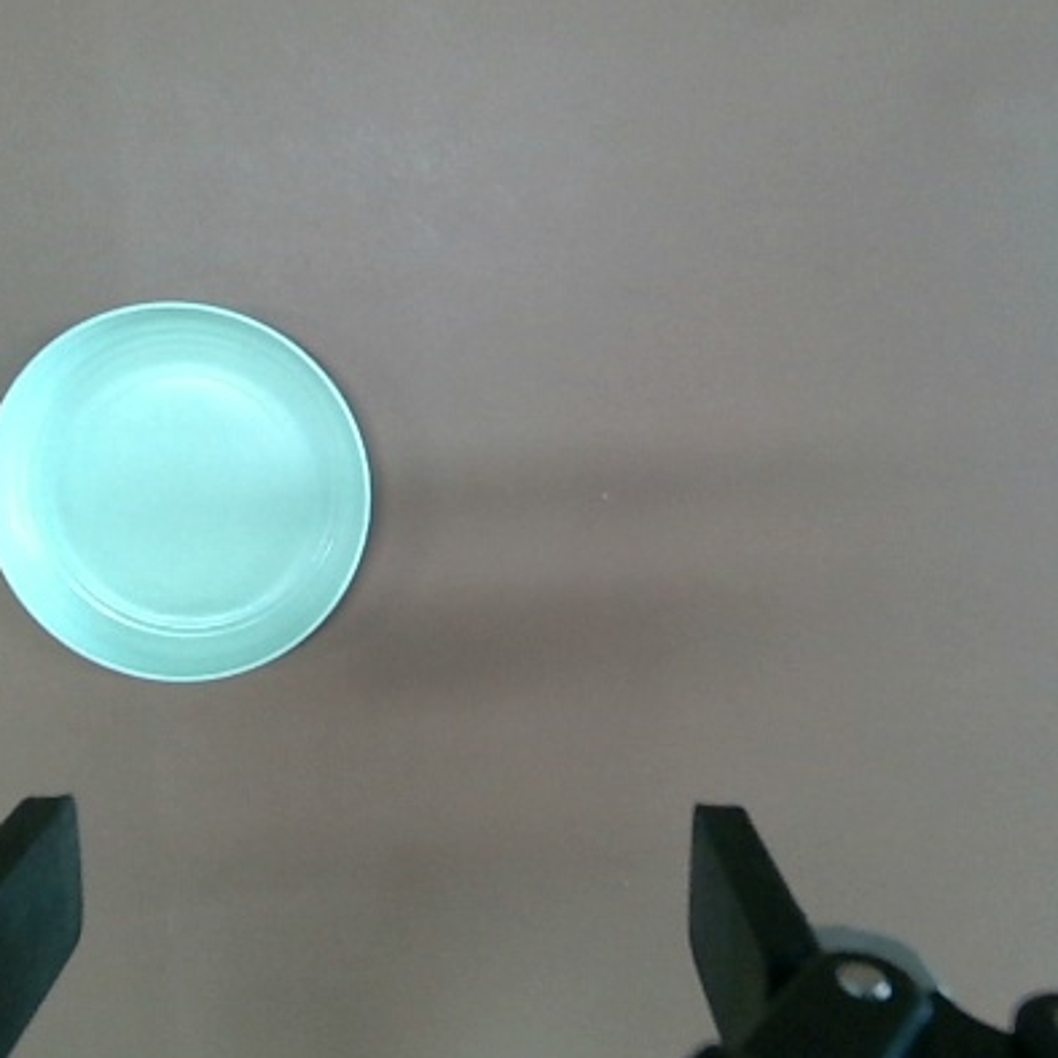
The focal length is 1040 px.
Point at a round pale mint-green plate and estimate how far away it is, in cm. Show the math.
Location: (173, 484)
Endpoints: (175, 304), (175, 680)
Size in pixels = 680 - 304 = 376 px
Physical size ≈ 19.7 cm
Distance = focal length × physical size / size in pixels = 1040 × 19.7 / 376 = 54.5 cm
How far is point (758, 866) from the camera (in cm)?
12.8
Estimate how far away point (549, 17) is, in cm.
52.8
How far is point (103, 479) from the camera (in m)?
0.55
